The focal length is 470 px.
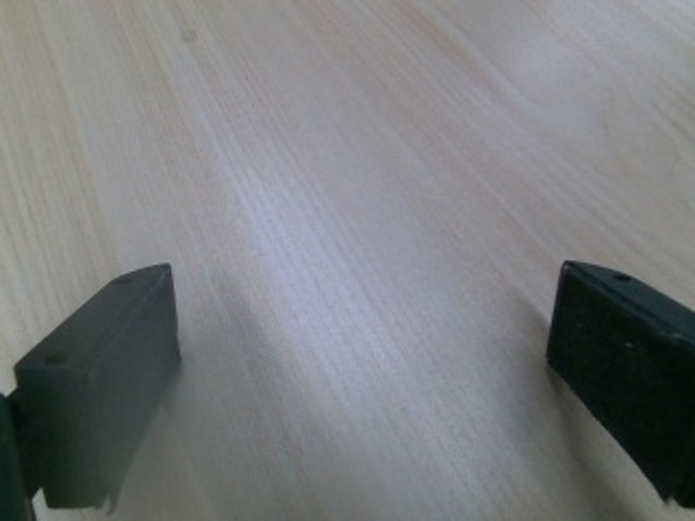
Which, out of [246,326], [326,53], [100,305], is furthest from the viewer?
[326,53]

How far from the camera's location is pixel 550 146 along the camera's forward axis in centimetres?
13.4

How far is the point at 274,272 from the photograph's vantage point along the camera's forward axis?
0.369 ft

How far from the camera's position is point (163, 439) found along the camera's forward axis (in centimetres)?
9.3

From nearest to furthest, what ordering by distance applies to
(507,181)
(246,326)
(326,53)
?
(246,326), (507,181), (326,53)

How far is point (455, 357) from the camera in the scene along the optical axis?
10.4cm

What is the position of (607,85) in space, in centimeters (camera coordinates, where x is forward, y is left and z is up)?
(14.6, -7.8, 5.3)

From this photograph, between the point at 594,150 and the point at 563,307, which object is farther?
the point at 594,150

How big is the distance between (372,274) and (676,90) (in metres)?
0.11

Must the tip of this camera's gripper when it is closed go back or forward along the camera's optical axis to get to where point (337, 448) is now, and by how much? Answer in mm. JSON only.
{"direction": "back", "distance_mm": 19}

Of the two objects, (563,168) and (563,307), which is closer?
(563,307)

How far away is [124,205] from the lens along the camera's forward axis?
0.394ft

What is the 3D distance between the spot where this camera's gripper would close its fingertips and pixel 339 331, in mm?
12

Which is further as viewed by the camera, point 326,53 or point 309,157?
point 326,53

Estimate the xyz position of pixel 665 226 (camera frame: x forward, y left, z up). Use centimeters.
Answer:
(12.2, -8.0, 0.8)

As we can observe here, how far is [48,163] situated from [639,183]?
16.0cm

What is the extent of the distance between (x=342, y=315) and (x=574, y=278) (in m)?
0.05

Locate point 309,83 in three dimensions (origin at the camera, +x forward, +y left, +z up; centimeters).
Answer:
(14.4, 1.2, 5.4)

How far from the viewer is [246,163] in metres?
0.13

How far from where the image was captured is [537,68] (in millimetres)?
149

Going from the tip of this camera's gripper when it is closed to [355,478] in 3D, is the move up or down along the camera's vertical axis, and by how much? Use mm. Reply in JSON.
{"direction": "down", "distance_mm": 36}

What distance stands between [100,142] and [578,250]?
0.13m

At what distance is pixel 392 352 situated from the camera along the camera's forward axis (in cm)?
10.4

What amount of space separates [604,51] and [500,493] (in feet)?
0.45

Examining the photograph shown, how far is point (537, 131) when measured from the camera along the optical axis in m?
0.14

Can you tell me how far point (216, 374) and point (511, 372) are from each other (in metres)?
0.06

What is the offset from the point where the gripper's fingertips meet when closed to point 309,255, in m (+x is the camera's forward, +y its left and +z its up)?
(0.002, 0.012, 0.008)
